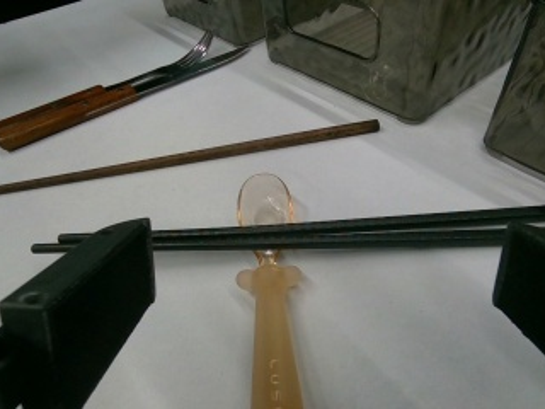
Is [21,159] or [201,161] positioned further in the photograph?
[21,159]

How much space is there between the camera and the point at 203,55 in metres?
0.327

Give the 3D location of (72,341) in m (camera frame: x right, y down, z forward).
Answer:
(-0.034, 0.023, 0.063)

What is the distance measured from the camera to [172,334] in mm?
153

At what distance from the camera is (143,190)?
0.217 metres

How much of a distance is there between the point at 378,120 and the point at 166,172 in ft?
0.447

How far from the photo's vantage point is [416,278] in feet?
0.509

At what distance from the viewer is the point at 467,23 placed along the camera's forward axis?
0.648ft

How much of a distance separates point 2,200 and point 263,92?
0.595ft

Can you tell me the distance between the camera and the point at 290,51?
278 millimetres

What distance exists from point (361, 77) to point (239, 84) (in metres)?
0.098

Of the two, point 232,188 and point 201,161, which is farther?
point 201,161

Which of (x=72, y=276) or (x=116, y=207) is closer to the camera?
(x=72, y=276)

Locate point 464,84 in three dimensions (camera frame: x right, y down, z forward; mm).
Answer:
(124, -78, 233)

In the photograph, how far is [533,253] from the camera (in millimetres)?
76

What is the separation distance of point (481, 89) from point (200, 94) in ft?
0.652

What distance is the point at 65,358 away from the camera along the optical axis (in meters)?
0.061
